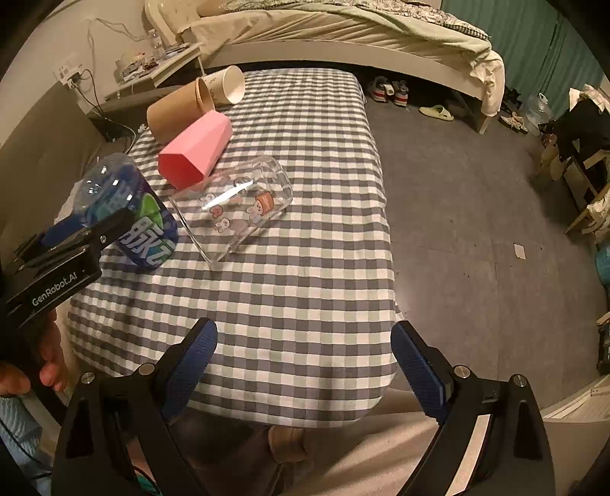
Give the depth of the brown paper cup at (177, 111) relative to the camera. Report lengths in inches. A rough figure will do. around 9 inches
Determine the distance from the brown paper cup at (177, 111) to the pink cup at (196, 151). Report lengths in inches. A rough figure will do. around 4 inches
what is distance between the white paper cup at (225, 86) and the spot at pixel (428, 244)
Report lengths in inches. A rough figure will do. around 31 inches
Do you think the pink cup at (196, 151) or the white paper cup at (225, 86) is closer to the camera? the pink cup
Which lies at the greater depth: the spot at pixel (198, 108) or the spot at pixel (173, 293)? the spot at pixel (198, 108)
The spot at pixel (281, 226) is it farther from camera than the spot at pixel (428, 244)? Reply YES or NO. NO
